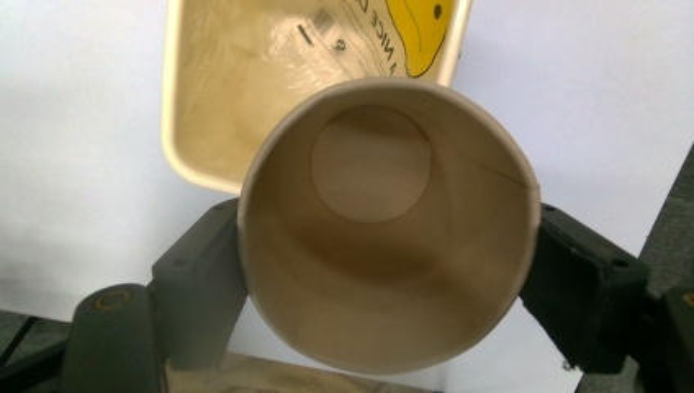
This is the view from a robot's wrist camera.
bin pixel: <175, 99>
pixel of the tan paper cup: <385, 221>
